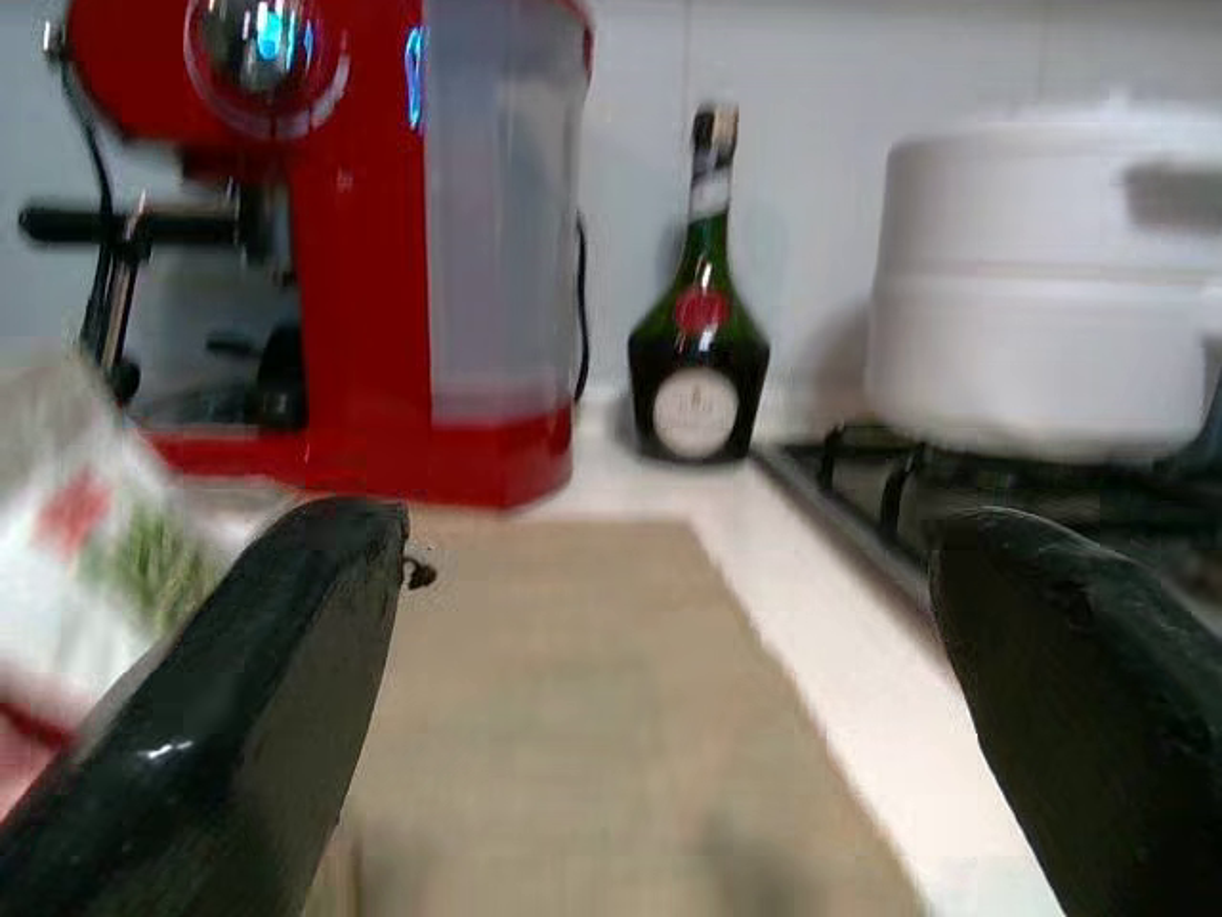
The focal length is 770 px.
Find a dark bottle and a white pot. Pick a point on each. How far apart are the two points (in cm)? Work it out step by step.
Dark bottle: at (697, 352), depth ≈ 51.0 cm
White pot: at (1045, 323), depth ≈ 38.7 cm
Gap in the image plane ≈ 16.2 cm
Depth gap = 51.0 - 38.7 = 12.3 cm
Total distance = √(gap in the image plane² + depth gap²) = √(16.2² + 12.3²) = 20.3 cm
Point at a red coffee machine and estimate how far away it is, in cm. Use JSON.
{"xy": [413, 123], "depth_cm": 37.0}
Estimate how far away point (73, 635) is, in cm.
8.7
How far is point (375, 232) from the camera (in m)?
0.382
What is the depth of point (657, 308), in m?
0.531
